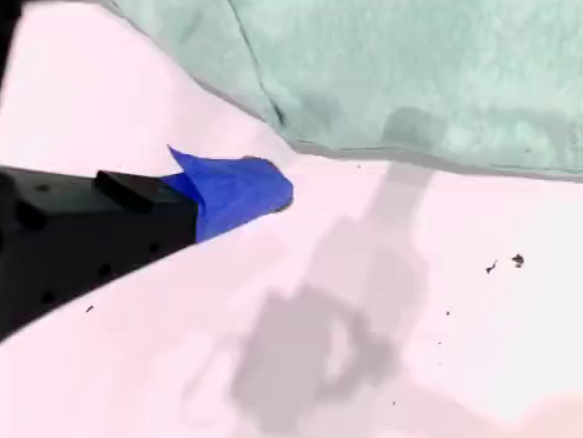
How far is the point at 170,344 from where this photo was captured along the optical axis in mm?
181

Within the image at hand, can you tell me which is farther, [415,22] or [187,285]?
[187,285]

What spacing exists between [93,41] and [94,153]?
4.8 centimetres

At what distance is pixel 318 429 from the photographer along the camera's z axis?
14.2 cm

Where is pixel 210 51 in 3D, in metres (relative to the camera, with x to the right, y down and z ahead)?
(-0.025, -0.057, 0.165)

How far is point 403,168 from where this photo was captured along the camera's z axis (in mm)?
128

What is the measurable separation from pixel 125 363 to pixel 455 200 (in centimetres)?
13.4

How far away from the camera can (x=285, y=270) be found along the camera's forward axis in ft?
0.498

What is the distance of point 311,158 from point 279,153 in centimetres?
1.1

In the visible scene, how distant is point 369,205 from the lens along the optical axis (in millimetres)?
135

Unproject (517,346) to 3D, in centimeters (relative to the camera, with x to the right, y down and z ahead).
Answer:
(4.7, 2.9, 11.0)

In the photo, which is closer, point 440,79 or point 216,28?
point 440,79

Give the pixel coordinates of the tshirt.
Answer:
[504,41]

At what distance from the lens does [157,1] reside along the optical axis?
0.589 feet

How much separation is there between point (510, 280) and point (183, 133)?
0.116 m

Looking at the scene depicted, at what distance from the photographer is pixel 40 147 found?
23.4 centimetres

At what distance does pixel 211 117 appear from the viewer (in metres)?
0.170

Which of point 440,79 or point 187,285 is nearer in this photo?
point 440,79
